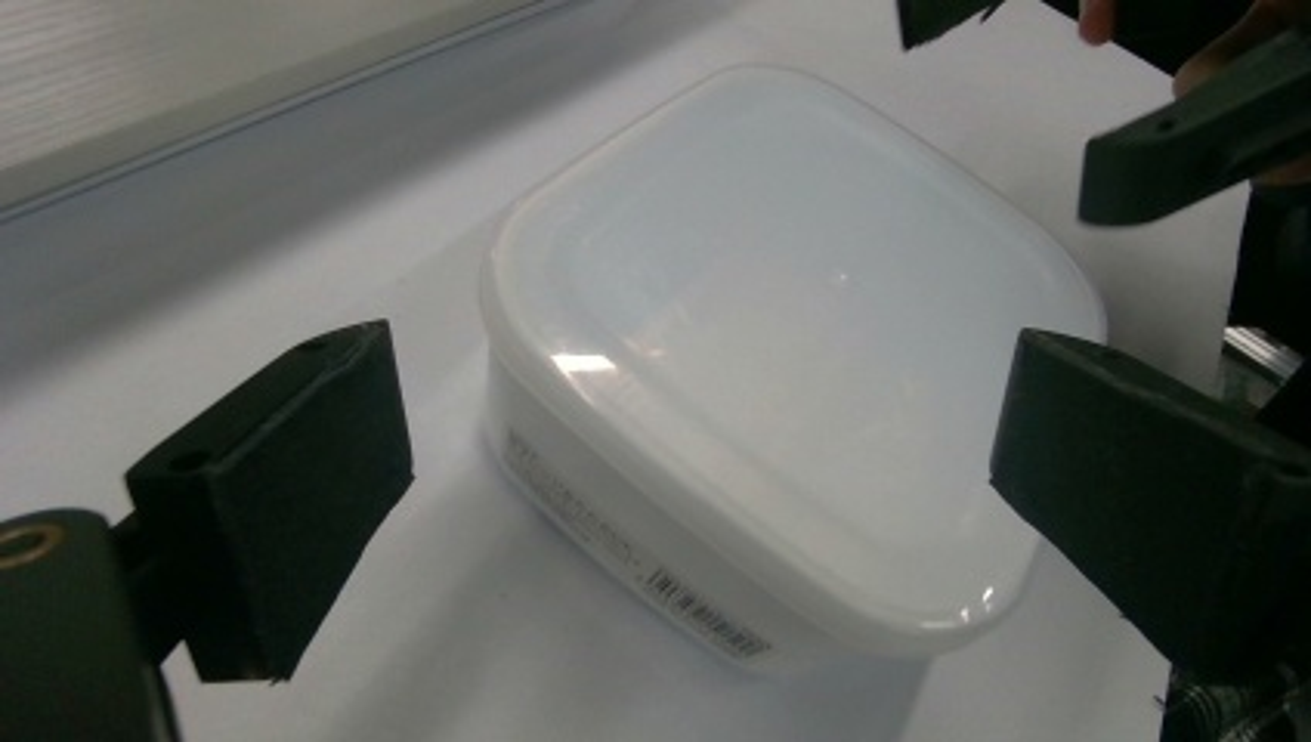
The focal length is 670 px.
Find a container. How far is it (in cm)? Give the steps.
Location: (768, 285)
Edge pixels: (541, 188), (1031, 556)
Size in pixels = √((1031 − 541)² + (556 − 188)²) = 613 px
Actual size ≈ 11.2 cm
Depth = focal length × actual size / size in pixels = 670 × 11.2 / 613 = 12.2 cm
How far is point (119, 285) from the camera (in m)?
0.16
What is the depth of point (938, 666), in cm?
17.0
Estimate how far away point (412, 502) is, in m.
0.16
